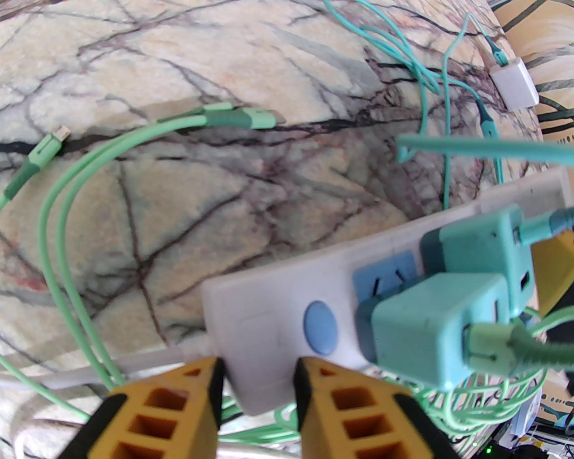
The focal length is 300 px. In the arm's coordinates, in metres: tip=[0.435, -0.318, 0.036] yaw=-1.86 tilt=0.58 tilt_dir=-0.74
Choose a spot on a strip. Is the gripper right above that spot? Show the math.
Strip: pixel (264, 291)
Going straight down, the gripper lands at: (245, 359)
Offset right in the image ≈ 0.007 m
Offset up in the image ≈ 0.023 m
Image right, in the arm's axes = (cos(yaw), sin(yaw)) = (cos(-1.86), sin(-1.86)) = (-0.285, -0.958)
Image up, in the arm's axes = (-sin(yaw), cos(yaw)) = (0.958, -0.285)
Move = offset right · image right + offset up · image up = 0.007 · (-0.285, -0.958) + 0.023 · (0.958, -0.285) = (0.020, -0.013) m
Goal = tip + move = (0.435, -0.318) + (0.020, -0.013) = (0.455, -0.331) m
Distance to move = √(0.020² + (-0.013)²) = 0.024 m
Lined up (within 0.02 m)? 0.024 ≥ 0.02, so no
